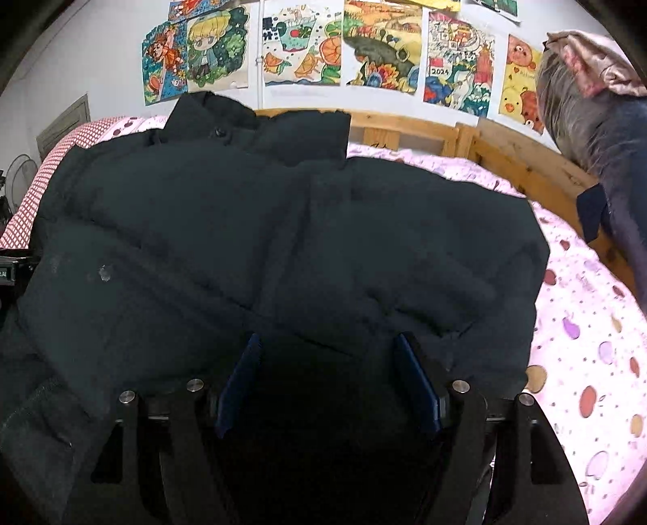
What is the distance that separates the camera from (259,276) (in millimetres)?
117

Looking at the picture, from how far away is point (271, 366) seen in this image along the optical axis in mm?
100

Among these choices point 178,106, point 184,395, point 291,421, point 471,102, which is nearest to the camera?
point 184,395

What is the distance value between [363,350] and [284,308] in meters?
0.040

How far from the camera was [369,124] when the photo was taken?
69.9cm

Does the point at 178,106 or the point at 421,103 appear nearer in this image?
the point at 178,106

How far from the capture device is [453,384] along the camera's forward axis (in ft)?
0.237

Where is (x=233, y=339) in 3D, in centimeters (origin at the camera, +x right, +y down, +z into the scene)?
(-4.3, 2.9, 10.4)

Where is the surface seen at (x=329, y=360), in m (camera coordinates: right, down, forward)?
(0.000, 0.036, 0.103)

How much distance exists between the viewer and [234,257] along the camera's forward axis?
0.119 meters

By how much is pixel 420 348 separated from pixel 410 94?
887 mm

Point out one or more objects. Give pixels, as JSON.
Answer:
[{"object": "quilted jacket", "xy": [282, 242]}, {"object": "pink sheet", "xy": [586, 343]}]

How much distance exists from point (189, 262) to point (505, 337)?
6.54 inches

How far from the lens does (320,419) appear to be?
8.8 centimetres

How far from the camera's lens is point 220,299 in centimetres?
11.1

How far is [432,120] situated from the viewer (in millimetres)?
705

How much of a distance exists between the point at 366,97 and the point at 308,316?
2.805 ft

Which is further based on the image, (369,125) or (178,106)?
(369,125)
